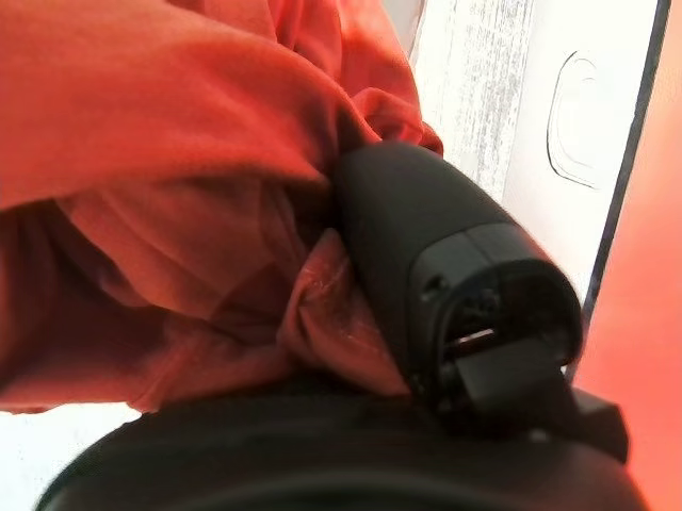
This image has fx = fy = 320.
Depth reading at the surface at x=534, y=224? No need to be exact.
1.6 metres
